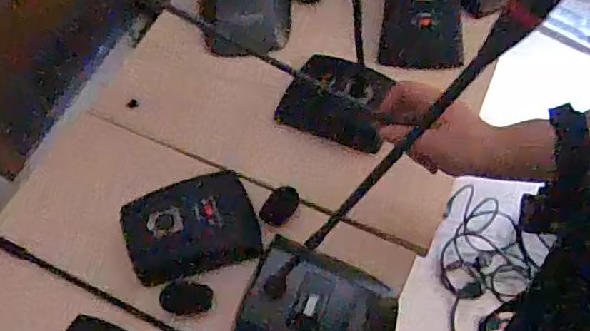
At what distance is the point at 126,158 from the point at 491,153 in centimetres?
40.4

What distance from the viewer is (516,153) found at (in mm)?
492

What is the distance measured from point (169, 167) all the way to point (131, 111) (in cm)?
10.2

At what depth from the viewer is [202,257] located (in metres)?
0.57

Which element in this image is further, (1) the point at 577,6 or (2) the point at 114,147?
(1) the point at 577,6

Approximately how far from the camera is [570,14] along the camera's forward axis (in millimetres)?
1317

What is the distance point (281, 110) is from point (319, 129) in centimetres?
5.1

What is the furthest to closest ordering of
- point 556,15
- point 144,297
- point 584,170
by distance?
point 556,15 → point 144,297 → point 584,170

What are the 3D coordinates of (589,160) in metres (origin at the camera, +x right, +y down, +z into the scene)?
(0.253, -0.004, 0.470)

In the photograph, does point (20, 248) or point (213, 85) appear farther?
point (213, 85)

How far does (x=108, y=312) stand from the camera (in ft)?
1.82

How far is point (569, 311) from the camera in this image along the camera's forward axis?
0.48 m

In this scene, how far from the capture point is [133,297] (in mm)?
563

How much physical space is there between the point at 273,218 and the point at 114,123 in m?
0.24

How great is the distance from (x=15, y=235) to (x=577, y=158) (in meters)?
0.57

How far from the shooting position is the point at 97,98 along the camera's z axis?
0.67 meters

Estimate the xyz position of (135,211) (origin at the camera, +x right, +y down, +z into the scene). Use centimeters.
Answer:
(-16.9, 4.9, 57.8)

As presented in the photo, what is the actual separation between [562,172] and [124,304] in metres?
0.44

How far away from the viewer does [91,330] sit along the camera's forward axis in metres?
0.54

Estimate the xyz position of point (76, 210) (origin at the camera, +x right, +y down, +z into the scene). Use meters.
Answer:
(-0.242, 0.049, 0.604)

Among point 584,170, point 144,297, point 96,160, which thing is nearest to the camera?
point 584,170

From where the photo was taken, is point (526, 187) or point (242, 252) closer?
point (526, 187)

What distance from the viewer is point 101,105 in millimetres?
673
